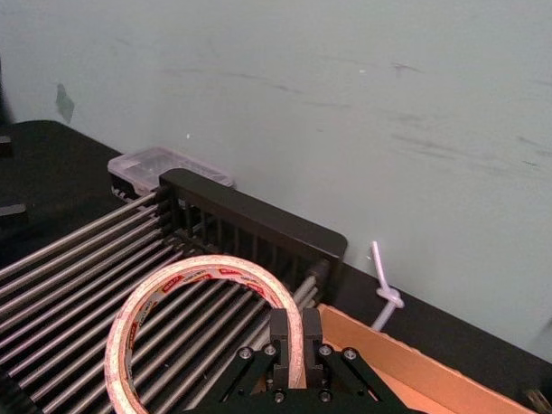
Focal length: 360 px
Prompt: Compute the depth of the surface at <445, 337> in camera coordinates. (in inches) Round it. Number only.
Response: 13

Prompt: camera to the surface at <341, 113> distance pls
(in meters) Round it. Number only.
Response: 0.35

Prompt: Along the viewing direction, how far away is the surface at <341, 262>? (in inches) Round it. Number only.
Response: 12

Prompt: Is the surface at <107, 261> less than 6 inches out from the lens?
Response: No

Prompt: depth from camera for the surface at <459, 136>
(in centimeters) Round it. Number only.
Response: 29

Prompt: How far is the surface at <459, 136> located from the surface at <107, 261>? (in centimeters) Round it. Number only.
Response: 34

